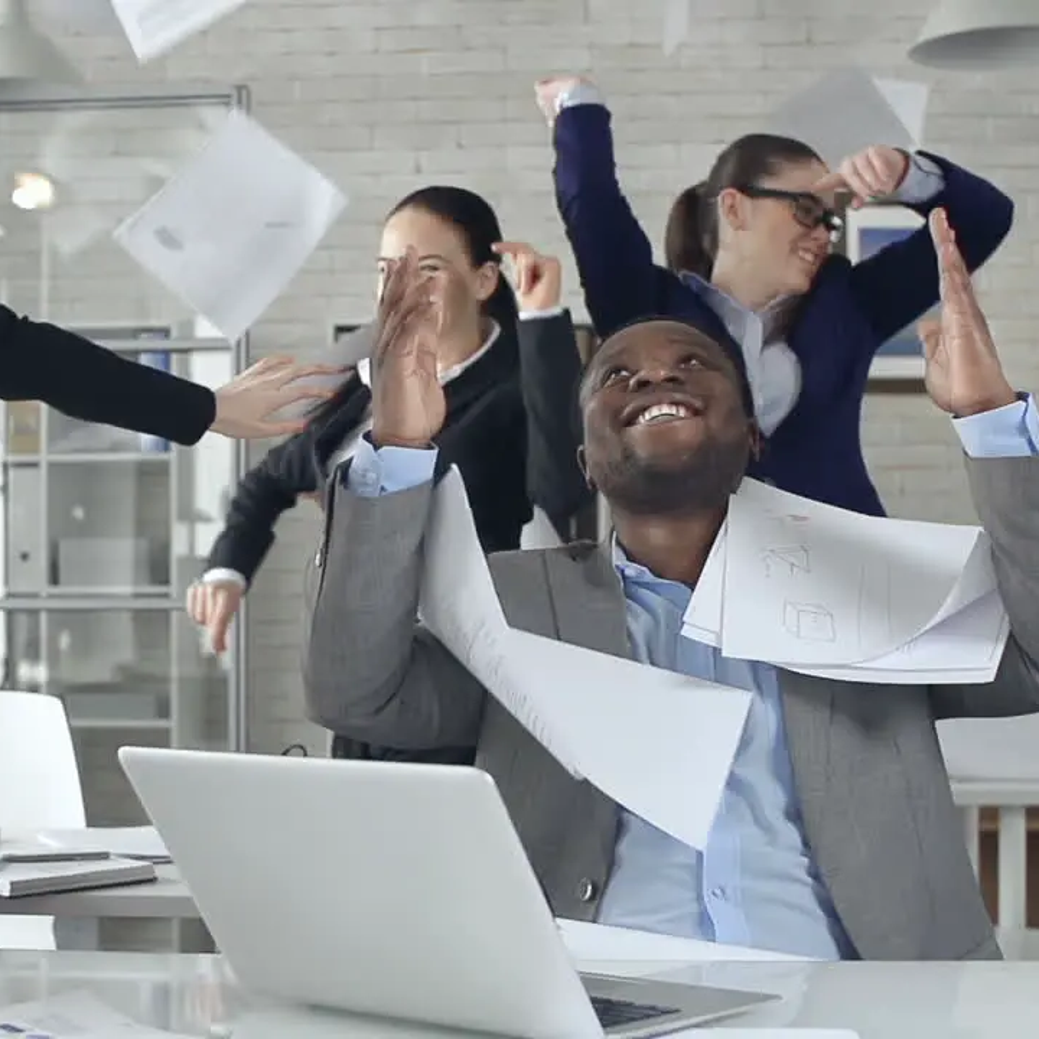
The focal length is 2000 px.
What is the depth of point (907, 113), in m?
3.064
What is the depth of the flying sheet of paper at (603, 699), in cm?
175.5
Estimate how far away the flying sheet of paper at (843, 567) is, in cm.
188.6
